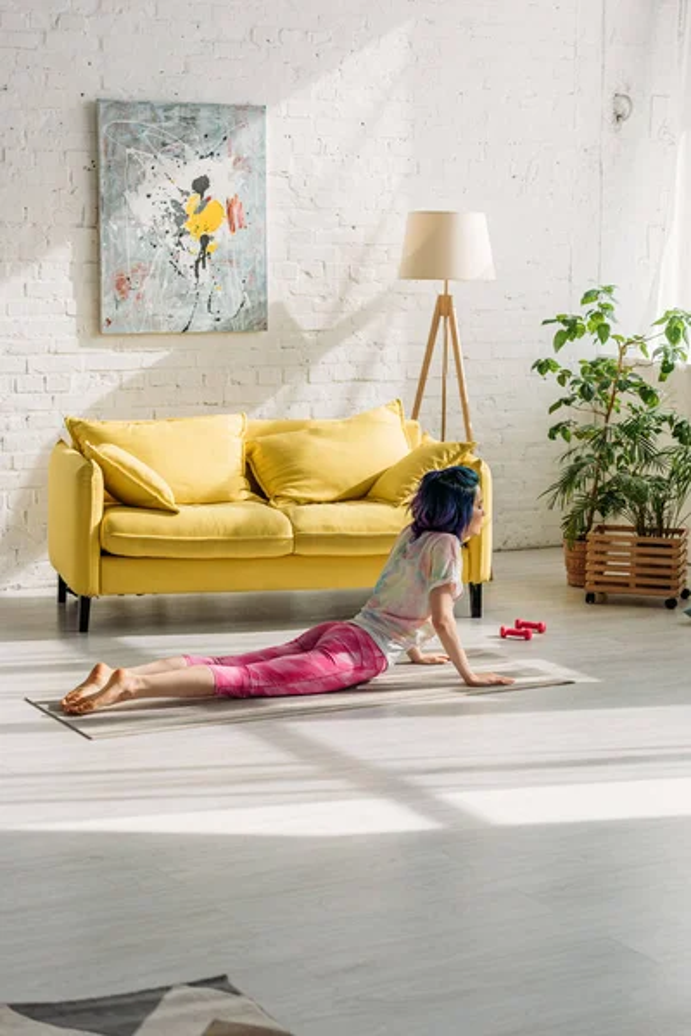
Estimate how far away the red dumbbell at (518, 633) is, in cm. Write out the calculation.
Edge pixels: (499, 632), (533, 635)
True size ≈ 13.5 cm
Apparent size = √((533 - 499)² + (635 - 632)²) = 34 px
Focal length ≈ 1650 px
Depth = focal length · true size / apparent size = 1650 · 13.5 / 34 = 655.1 cm
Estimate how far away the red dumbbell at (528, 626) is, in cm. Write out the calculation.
Edge pixels: (513, 624), (546, 628)
True size ≈ 13.4 cm
Apparent size = √((546 - 513)² + (628 - 624)²) = 33 px
Depth = focal length · true size / apparent size = 1650 · 13.4 / 33 = 670.0 cm
